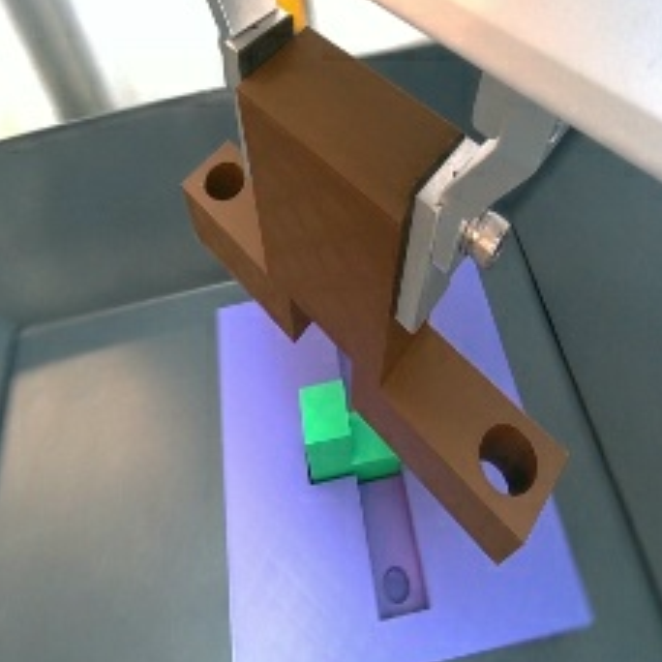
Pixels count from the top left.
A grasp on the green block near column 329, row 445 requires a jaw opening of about 30 mm.
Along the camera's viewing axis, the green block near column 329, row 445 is 296 mm out.
